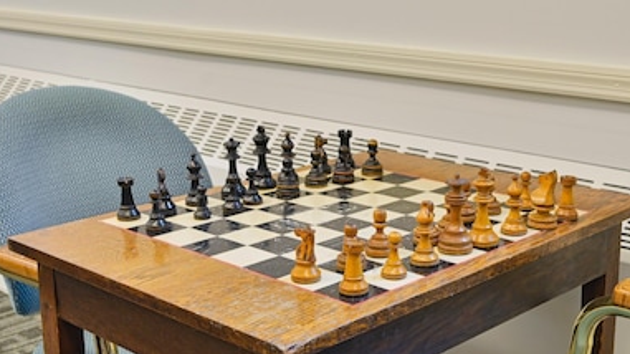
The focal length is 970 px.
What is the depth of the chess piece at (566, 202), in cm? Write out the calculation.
Edge pixels: (565, 175), (567, 223)
Actual size ~ 7.6 cm
Size in the image = sqrt((567 - 565)**2 + (223 - 175)**2) = 48 px
Depth = focal length * actual size / size in the image = 970 * 7.6 / 48 = 153.6 cm
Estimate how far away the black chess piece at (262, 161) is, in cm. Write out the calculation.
Edge pixels: (258, 125), (268, 190)
Actual size ~ 11.8 cm
Size in the image = sqrt((268 - 258)**2 + (190 - 125)**2) = 66 px
Depth = focal length * actual size / size in the image = 970 * 11.8 / 66 = 173.4 cm
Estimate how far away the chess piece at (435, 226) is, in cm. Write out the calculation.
Edge pixels: (428, 202), (436, 246)
Actual size ~ 6.4 cm
Size in the image = sqrt((436 - 428)**2 + (246 - 202)**2) = 45 px
Depth = focal length * actual size / size in the image = 970 * 6.4 / 45 = 138.0 cm
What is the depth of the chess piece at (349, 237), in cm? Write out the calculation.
Edge pixels: (353, 224), (341, 273)
Actual size ~ 6.8 cm
Size in the image = sqrt((353 - 341)**2 + (273 - 224)**2) = 50 px
Depth = focal length * actual size / size in the image = 970 * 6.8 / 50 = 131.9 cm
